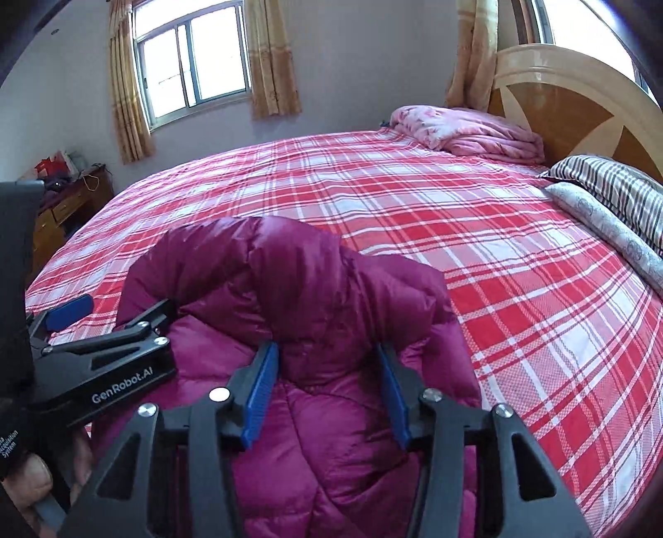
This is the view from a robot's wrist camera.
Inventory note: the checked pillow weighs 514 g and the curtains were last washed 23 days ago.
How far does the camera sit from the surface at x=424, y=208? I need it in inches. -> 14.7 inches
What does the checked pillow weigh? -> The checked pillow weighs 514 g.
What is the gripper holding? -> It is holding a puffy purple quilted item, possibly a jacket.
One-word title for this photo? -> Bedroom
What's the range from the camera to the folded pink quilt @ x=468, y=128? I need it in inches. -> 24.4 inches
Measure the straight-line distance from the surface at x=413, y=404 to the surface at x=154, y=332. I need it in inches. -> 5.1 inches
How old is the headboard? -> Can't tell from the photo.
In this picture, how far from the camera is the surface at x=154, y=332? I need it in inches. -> 4.5 inches
